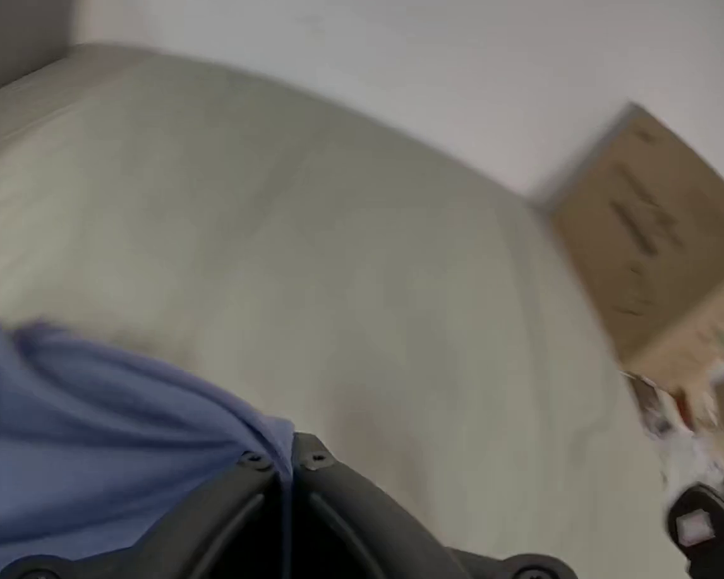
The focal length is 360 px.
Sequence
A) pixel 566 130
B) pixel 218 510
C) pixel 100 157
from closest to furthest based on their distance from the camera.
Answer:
pixel 218 510
pixel 100 157
pixel 566 130

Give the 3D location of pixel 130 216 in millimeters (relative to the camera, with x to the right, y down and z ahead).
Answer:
(-255, -84, 339)

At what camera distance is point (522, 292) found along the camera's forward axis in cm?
66.7

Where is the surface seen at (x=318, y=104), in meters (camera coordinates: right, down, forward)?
(-0.091, -0.451, 0.800)

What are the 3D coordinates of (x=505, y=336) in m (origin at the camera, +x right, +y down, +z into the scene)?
(0.227, 0.072, 0.541)

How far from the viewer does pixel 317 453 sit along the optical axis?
9.4 centimetres

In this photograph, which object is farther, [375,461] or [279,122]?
[279,122]

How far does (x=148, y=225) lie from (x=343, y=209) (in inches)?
11.31

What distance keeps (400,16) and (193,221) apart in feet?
2.29

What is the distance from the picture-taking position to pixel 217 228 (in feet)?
1.28

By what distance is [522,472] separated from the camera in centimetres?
39.0

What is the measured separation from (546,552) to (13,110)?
39.87 inches

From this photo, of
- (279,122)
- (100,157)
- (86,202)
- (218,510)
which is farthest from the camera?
(279,122)

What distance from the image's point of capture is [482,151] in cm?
96.3

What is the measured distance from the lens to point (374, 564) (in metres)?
0.06

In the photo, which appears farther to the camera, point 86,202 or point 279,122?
point 279,122

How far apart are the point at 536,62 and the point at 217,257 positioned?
3.047 feet

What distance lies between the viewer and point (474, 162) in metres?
0.99

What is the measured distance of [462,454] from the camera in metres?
0.36

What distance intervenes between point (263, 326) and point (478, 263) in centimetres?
43.6

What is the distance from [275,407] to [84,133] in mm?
478

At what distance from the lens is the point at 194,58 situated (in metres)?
0.70

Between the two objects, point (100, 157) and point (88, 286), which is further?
point (100, 157)
